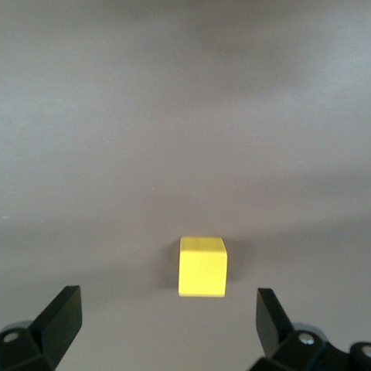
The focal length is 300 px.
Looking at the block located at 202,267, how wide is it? Close to 4.9 cm.
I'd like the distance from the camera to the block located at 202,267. Close to 31.0 cm.
